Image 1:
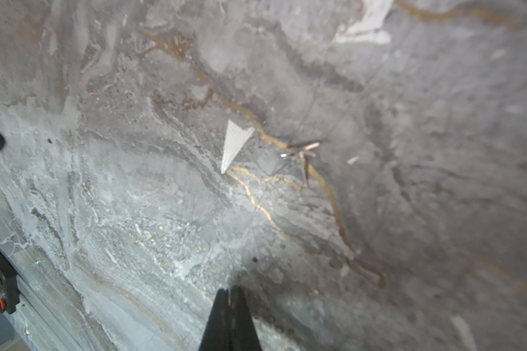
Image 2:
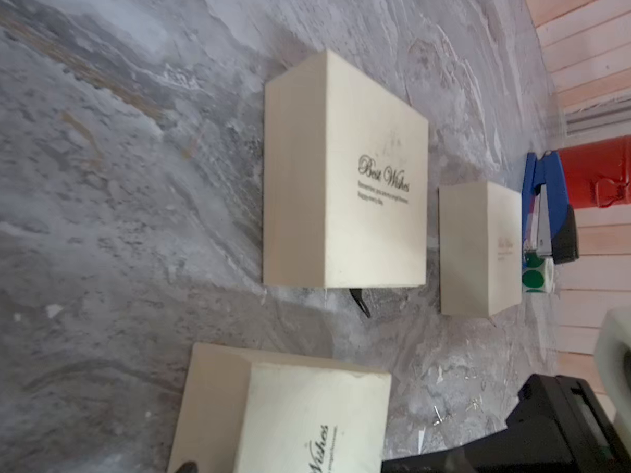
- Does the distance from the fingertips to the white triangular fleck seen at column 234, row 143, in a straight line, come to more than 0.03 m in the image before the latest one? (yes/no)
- yes
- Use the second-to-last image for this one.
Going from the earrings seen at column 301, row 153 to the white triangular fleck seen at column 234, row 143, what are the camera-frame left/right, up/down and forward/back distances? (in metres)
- left 0.021 m, up 0.004 m, forward 0.011 m
